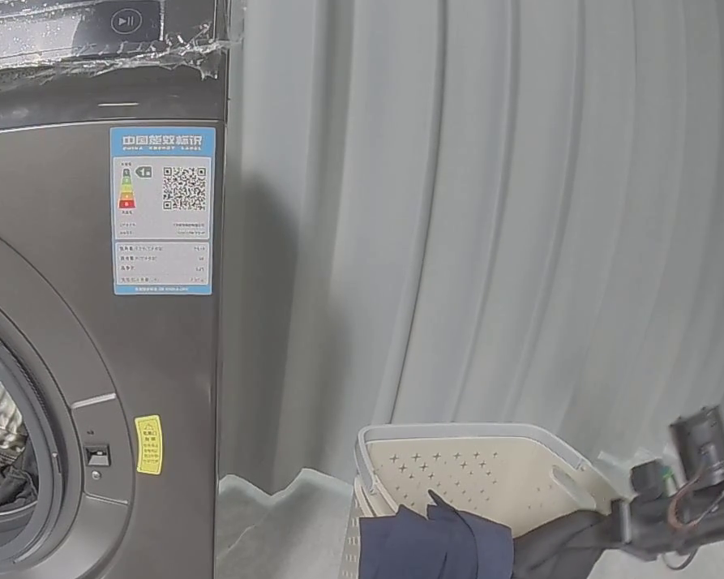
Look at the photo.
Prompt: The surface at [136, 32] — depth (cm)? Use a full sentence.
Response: The distance between the lens and the surface at [136, 32] is 21.8 centimetres.

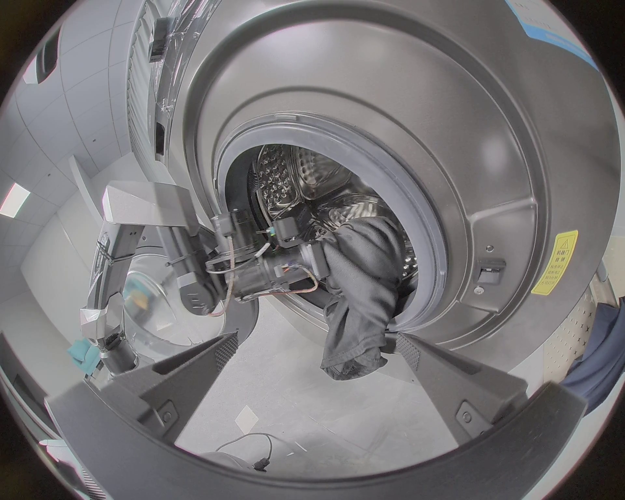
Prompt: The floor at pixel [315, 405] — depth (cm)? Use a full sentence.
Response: The distance between the lens and the floor at pixel [315, 405] is 40.8 centimetres.

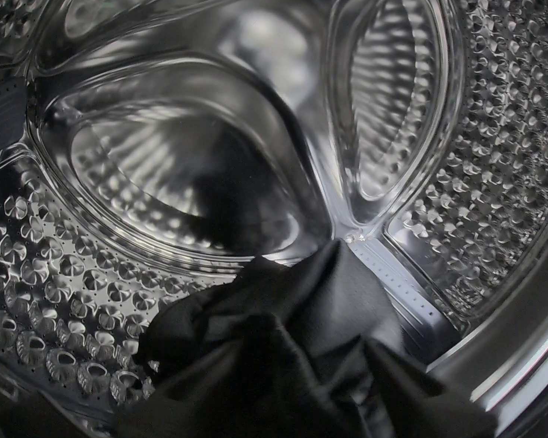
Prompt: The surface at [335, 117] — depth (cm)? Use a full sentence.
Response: The distance between the lens and the surface at [335, 117] is 16.4 centimetres.

